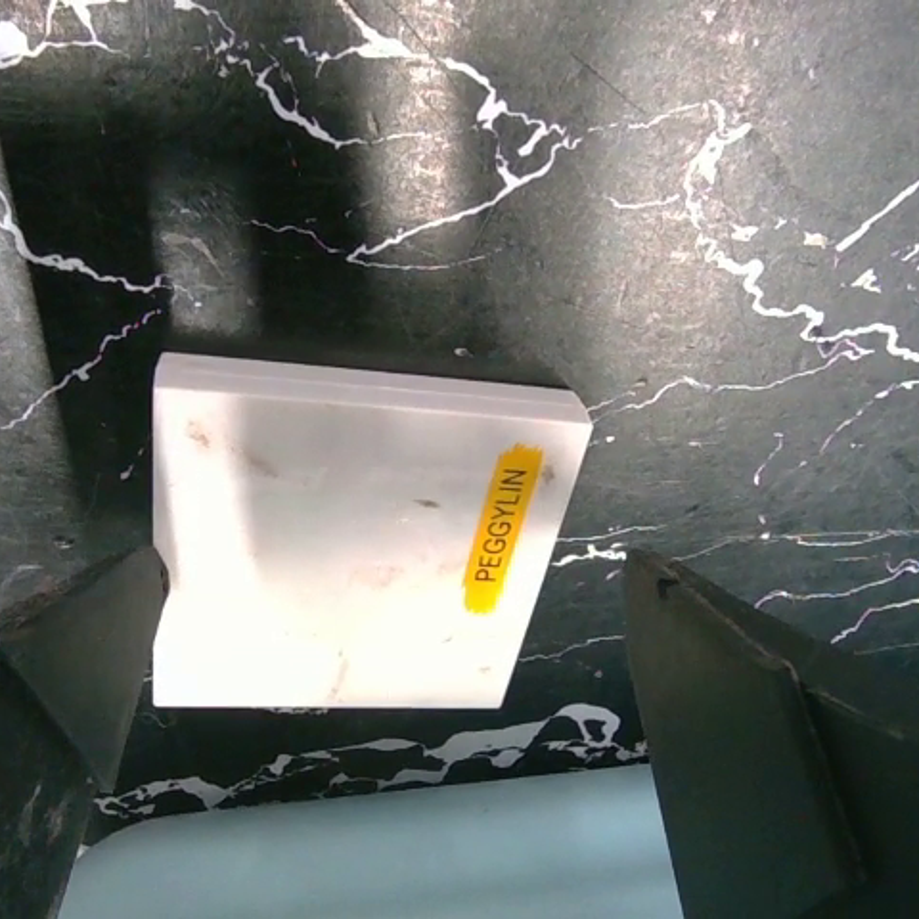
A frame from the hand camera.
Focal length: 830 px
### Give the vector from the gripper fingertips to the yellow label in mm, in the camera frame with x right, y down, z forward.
[23, -15, 2]

